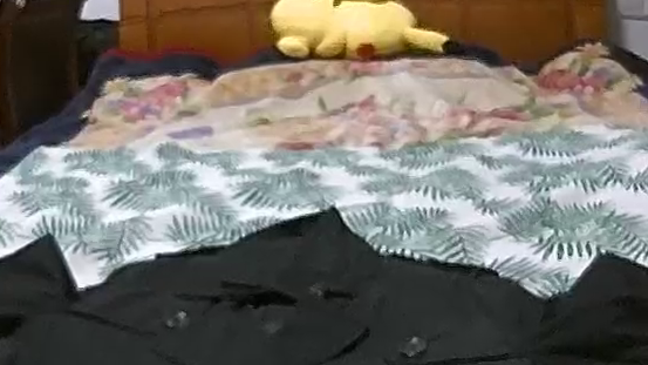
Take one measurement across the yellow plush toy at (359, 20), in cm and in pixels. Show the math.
Physical span ≈ 38.3 cm
Edge pixels: (272, 25), (414, 18)
Span in pixels = √((414 - 272)² + (25 - 18)²) = 142 px
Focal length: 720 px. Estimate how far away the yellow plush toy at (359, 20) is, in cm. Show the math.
Distance from the camera = focal length · physical span / span in pixels = 720 · 38.3 / 142 = 194.2 cm
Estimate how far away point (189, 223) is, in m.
0.93
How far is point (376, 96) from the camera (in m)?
1.62
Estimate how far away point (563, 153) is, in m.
1.06
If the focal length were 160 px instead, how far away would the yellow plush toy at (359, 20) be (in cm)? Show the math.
Distance from the camera = focal length · physical span / span in pixels = 160 · 38.3 / 142 = 43.2 cm
